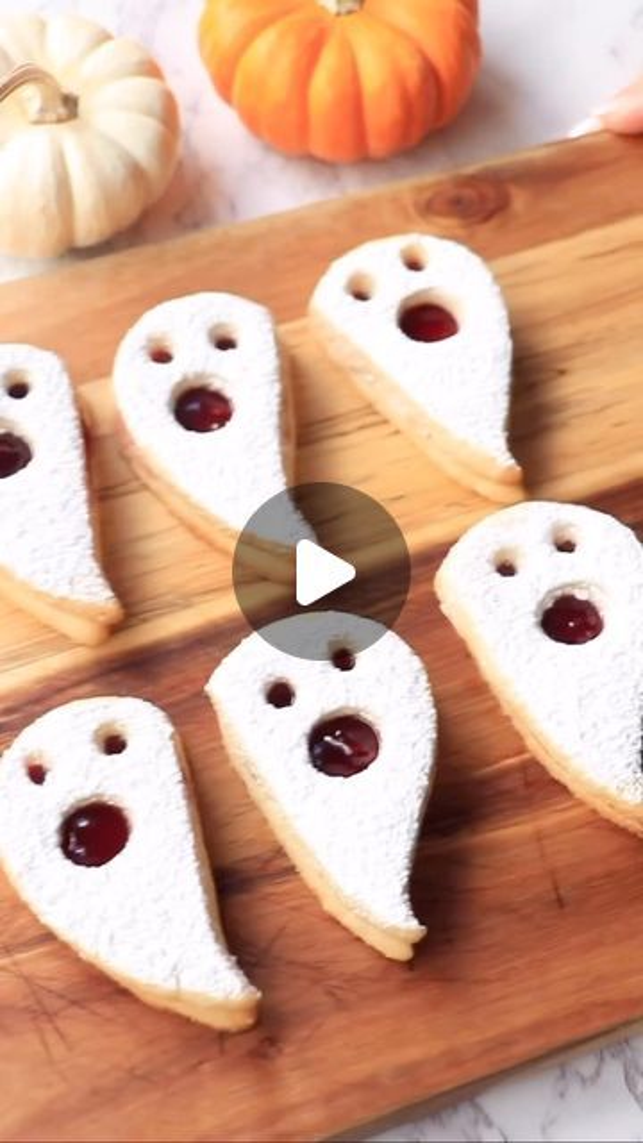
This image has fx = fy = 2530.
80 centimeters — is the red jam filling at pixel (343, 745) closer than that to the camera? Yes
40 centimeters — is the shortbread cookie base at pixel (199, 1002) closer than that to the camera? No
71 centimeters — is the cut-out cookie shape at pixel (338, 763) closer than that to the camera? Yes
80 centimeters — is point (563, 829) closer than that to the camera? Yes
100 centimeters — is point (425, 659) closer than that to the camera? Yes
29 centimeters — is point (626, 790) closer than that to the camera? No
